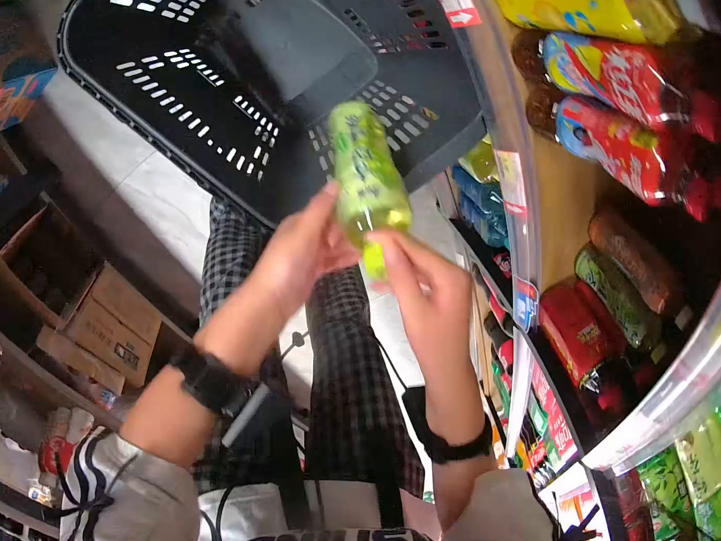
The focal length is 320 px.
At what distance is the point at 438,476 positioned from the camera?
0.846 feet

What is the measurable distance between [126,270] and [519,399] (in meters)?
1.214

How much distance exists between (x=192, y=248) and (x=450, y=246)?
30.46 inches

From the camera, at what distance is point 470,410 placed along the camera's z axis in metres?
0.238

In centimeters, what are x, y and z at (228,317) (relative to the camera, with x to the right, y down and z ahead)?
(-9.9, 3.4, 22.2)

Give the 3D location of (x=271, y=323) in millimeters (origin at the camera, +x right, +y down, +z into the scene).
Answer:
(-70, 41, 240)

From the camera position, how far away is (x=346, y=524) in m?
0.260

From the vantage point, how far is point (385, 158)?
0.900 ft

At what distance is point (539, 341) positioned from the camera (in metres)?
0.485

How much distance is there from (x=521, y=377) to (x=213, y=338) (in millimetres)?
727

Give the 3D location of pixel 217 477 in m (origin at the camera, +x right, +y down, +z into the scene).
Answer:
(-0.162, 0.240, 0.286)

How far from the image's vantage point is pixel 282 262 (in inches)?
9.43

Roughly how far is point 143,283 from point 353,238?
833 millimetres

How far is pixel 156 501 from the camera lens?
0.146m

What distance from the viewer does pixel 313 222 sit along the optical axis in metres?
0.254

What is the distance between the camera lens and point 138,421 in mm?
177
